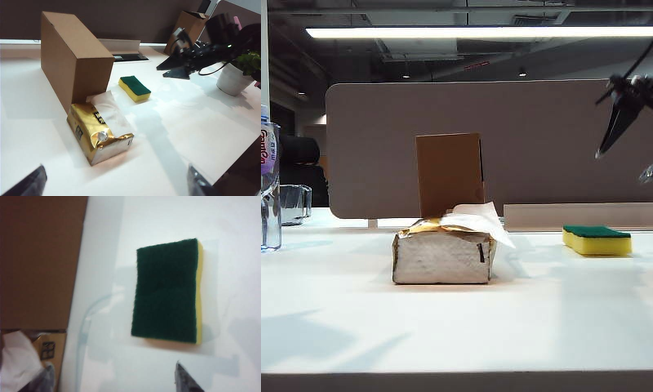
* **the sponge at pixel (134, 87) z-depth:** 63.2 cm
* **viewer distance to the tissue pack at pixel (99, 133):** 38.5 cm
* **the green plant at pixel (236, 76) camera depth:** 84.4 cm
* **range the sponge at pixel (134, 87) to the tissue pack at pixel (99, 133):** 28.0 cm
